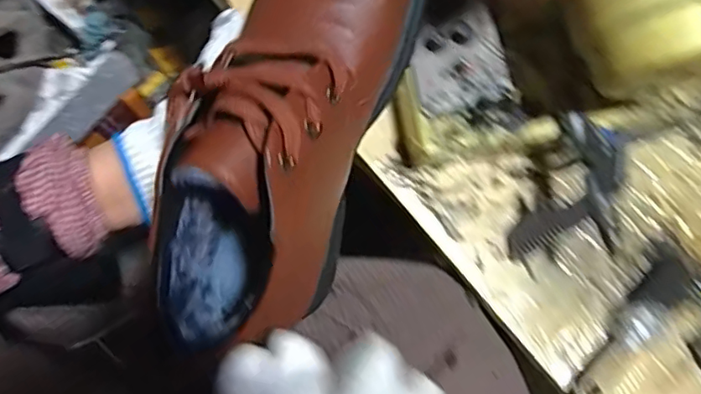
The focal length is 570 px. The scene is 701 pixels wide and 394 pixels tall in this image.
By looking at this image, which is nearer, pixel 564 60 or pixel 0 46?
pixel 564 60

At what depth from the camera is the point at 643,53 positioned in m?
0.338

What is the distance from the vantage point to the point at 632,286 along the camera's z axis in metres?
0.498

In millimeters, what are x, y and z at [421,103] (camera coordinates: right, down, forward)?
(53, -75, 448)

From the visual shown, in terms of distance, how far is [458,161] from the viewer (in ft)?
1.660

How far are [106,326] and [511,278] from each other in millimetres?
315

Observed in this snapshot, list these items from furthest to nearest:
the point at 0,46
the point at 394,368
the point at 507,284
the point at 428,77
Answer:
1. the point at 0,46
2. the point at 507,284
3. the point at 428,77
4. the point at 394,368

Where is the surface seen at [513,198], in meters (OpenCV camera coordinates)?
(0.135, -0.002, 0.504)

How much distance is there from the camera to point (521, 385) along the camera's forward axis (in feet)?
1.608

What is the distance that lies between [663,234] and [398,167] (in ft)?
0.735

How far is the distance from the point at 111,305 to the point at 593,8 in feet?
1.229

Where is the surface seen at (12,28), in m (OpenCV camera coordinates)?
(-0.400, -0.199, 0.623)

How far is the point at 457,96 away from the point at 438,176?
8.4cm

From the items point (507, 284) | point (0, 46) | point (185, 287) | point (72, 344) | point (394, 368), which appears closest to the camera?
point (394, 368)

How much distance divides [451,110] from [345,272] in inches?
6.18

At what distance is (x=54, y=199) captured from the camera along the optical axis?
325mm

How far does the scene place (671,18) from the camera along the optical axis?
326mm

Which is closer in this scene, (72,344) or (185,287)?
(185,287)

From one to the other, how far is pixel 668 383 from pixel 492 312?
14.0 centimetres

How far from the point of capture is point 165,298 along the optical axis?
0.304 meters

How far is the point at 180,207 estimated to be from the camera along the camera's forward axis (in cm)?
29.8

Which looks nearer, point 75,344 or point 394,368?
point 394,368

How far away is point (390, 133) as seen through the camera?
501 millimetres
